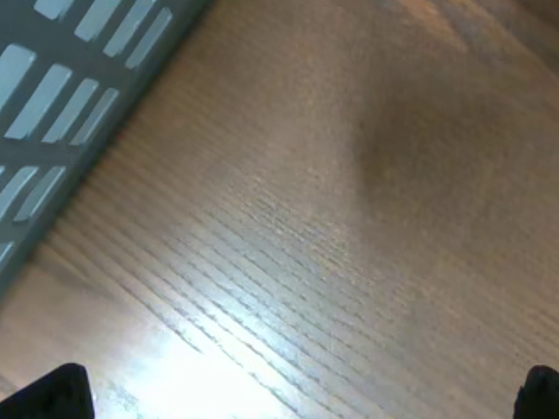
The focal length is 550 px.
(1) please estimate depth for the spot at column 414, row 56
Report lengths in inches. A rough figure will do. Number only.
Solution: 10
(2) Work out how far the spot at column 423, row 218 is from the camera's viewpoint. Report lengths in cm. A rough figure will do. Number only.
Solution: 25
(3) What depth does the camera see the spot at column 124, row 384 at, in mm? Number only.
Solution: 265
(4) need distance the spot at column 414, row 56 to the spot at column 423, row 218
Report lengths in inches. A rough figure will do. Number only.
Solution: 3
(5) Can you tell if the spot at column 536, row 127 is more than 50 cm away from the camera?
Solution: no
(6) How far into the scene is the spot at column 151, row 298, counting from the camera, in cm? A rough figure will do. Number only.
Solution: 26
